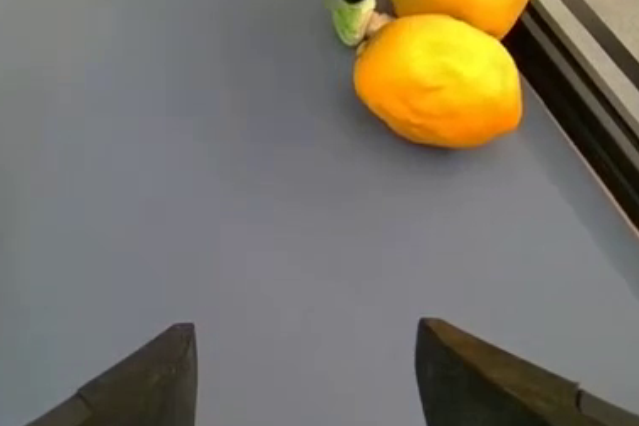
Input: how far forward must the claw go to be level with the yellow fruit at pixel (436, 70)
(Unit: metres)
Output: 0.151 metres
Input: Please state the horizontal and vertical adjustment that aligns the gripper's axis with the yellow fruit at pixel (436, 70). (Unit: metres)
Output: 0.071 metres right, 0.049 metres up
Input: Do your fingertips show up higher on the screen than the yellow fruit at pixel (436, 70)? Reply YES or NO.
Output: NO
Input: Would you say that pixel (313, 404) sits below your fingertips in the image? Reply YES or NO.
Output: YES
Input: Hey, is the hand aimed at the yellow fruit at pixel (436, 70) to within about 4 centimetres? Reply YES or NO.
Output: NO
